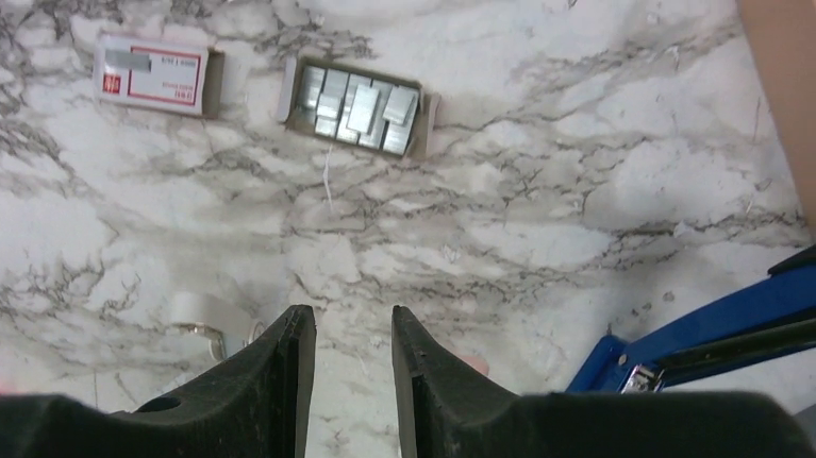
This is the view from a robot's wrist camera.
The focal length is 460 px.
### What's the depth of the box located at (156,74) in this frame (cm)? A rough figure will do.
Somewhere near 25cm.

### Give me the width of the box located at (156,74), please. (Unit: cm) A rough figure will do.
About 4cm across.

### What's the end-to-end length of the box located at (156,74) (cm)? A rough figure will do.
I'd guess 7cm.

